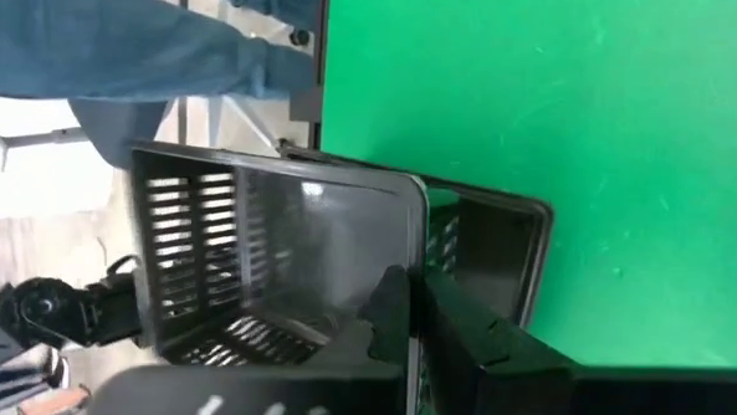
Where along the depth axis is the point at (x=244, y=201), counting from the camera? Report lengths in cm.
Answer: approximately 23.0 centimetres
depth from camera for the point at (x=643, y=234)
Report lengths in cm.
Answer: approximately 18.9 centimetres
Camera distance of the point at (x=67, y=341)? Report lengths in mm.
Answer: approximately 382 millimetres
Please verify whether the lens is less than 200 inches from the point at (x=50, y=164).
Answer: yes
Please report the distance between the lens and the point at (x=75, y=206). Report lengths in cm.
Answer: approximately 246.1 centimetres
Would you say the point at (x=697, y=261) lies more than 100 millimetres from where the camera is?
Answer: yes
